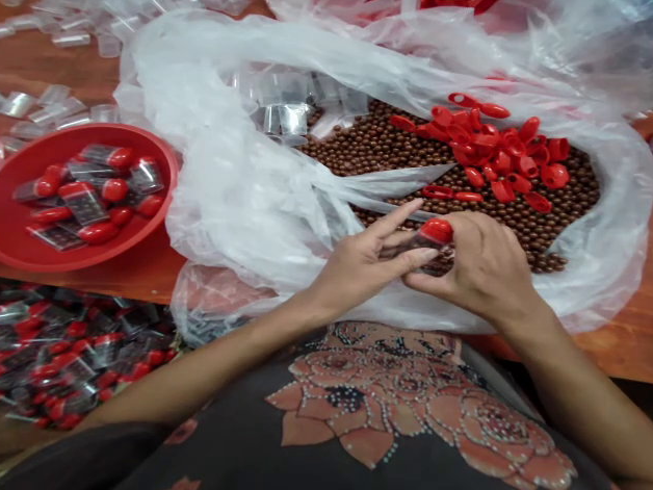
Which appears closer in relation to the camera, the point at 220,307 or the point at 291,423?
the point at 291,423

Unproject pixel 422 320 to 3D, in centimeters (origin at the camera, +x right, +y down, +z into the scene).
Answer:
(9.9, 9.8, 33.4)

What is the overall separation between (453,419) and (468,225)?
0.176 meters

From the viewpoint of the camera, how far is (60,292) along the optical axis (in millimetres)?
687

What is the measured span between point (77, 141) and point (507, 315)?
0.599 metres

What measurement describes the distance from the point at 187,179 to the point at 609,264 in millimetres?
468

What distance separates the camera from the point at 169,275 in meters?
0.462

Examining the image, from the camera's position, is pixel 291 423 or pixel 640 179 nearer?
pixel 291 423

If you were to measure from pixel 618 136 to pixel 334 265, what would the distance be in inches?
13.98

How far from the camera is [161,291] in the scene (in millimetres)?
466

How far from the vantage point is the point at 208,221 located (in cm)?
34.5

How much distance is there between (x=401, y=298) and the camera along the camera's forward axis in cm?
35.4

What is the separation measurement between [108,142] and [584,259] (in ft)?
2.152

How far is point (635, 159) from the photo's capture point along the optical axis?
0.311 metres

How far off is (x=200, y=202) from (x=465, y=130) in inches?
12.74

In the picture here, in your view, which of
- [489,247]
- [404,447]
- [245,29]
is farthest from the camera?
[245,29]

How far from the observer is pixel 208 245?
0.368 m

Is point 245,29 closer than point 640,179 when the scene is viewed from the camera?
No

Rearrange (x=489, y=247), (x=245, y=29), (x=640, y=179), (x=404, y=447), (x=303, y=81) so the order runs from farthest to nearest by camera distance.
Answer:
1. (x=303, y=81)
2. (x=245, y=29)
3. (x=640, y=179)
4. (x=489, y=247)
5. (x=404, y=447)

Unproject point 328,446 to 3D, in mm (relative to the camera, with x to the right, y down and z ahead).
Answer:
(3, 129, 179)

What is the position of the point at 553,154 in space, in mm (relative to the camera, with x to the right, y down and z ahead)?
(283, -148, 365)

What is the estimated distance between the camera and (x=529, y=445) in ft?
0.597

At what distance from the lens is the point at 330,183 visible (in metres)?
0.396
